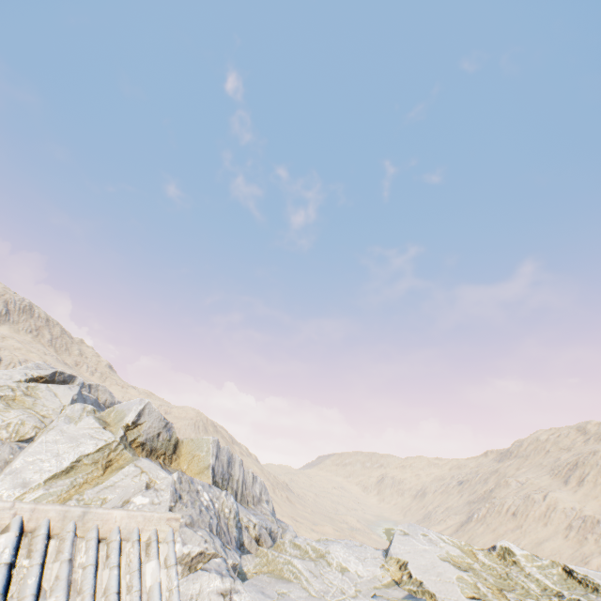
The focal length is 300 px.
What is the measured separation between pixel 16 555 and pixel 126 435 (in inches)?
898

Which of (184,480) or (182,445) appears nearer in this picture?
(184,480)

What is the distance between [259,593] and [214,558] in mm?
2781

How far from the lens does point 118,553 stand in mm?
2436

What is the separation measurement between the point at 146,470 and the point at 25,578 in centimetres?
2015

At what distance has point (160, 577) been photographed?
254cm

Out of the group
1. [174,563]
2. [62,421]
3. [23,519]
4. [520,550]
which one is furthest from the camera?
[62,421]

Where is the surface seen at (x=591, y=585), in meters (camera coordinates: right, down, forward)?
(11.02, 10.80, 11.39)

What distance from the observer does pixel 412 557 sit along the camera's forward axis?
48.6 ft

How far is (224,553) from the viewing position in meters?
13.1

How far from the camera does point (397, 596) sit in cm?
1273

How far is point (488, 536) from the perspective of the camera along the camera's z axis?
56.3 meters

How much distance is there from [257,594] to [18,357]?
66.4 meters

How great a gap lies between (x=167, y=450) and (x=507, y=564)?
2199cm

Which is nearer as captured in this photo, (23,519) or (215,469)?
(23,519)

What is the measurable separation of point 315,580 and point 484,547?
5966 centimetres

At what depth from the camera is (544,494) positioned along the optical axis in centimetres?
6131

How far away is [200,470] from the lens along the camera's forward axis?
23.1 metres

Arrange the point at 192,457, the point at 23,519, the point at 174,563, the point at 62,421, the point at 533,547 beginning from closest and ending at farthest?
the point at 23,519, the point at 174,563, the point at 62,421, the point at 192,457, the point at 533,547

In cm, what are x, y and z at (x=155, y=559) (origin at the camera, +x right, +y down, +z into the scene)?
(-126, 225, 262)

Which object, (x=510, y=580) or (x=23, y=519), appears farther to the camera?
(x=510, y=580)

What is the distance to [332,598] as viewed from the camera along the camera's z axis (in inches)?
497

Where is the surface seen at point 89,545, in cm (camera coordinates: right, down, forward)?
(-164, 190, 234)
